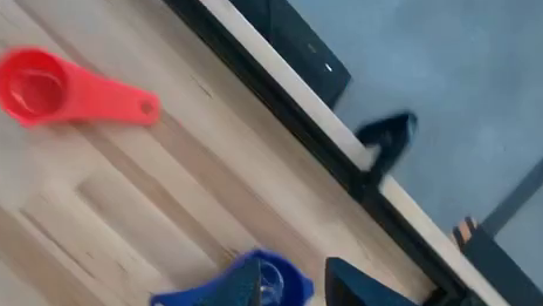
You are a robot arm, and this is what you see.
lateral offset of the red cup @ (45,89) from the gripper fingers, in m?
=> 0.202 meters to the left
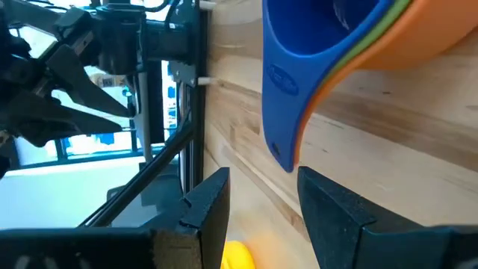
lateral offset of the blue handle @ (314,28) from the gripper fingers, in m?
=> 0.023 meters to the right
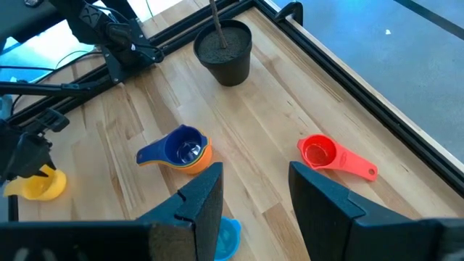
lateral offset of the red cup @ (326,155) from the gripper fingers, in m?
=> 0.148 meters to the right
